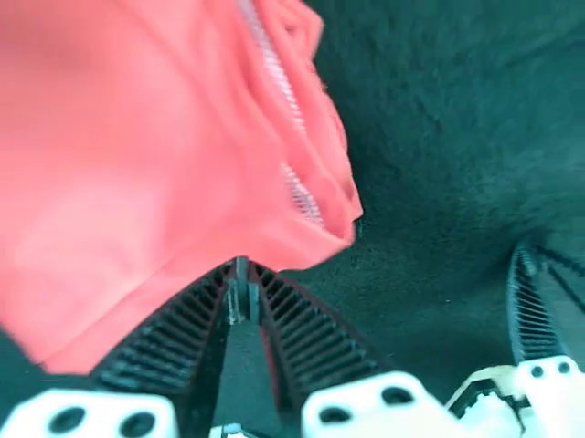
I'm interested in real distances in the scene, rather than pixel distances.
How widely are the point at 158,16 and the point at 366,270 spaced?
0.148 metres

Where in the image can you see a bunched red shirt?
[138, 155]

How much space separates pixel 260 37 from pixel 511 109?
0.112 metres

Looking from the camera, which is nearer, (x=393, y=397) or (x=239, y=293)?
(x=393, y=397)

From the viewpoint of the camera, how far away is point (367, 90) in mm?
179

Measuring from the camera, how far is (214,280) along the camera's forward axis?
120mm

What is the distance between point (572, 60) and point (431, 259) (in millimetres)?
105

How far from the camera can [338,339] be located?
0.304ft

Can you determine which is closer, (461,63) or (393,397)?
(393,397)

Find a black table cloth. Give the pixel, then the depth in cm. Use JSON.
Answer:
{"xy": [457, 137], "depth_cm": 18.6}

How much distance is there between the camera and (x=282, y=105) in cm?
16.7

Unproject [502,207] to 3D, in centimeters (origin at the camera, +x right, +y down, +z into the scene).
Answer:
(10.0, -0.6, 19.8)

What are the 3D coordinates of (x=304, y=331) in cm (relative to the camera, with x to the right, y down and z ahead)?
(0.3, 2.6, 9.6)

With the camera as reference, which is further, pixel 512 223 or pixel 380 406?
pixel 512 223

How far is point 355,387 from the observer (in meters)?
0.079

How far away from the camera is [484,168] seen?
191 mm

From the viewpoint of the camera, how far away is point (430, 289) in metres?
0.216

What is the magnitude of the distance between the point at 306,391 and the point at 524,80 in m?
0.164

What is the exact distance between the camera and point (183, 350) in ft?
0.292
